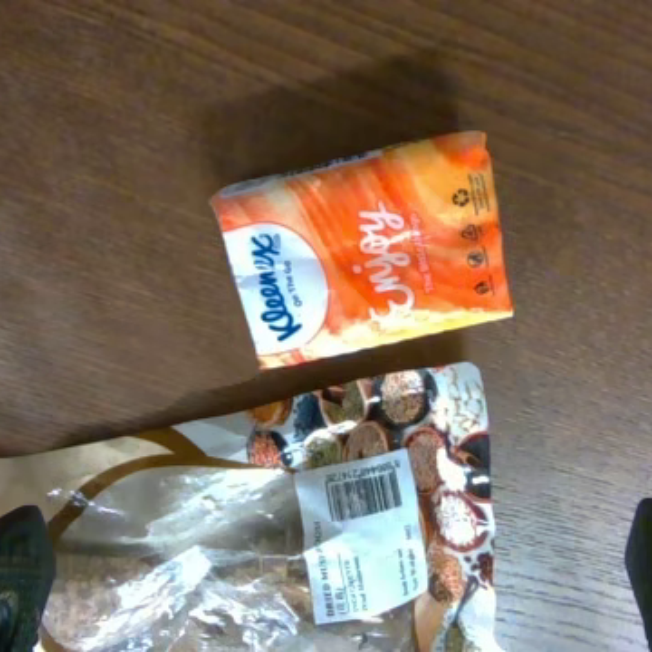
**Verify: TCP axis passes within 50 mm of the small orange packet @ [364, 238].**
yes

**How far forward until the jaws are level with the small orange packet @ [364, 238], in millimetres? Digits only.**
81

